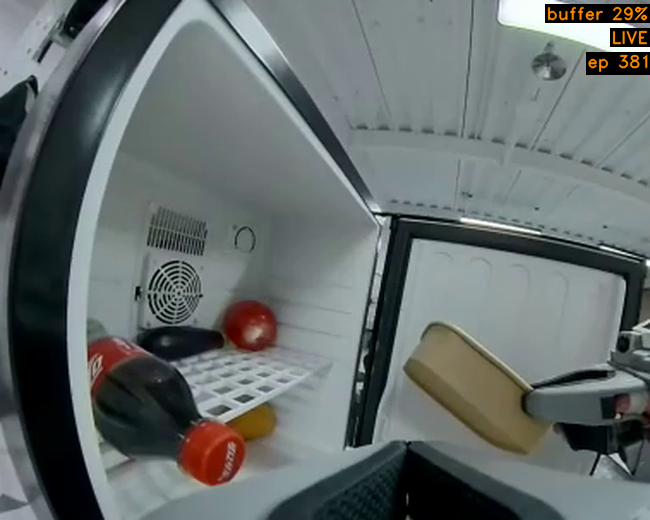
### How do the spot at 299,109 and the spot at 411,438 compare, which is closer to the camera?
spot at 299,109

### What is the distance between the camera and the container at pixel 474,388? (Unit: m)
0.173

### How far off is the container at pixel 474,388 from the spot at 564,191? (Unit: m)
3.660

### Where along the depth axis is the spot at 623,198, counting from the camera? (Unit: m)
1.656

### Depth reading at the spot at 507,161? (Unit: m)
2.162

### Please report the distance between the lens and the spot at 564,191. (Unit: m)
2.348

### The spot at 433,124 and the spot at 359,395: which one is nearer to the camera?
spot at 359,395

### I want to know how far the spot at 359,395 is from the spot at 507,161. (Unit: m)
2.758

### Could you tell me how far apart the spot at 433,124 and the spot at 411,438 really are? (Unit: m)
2.867

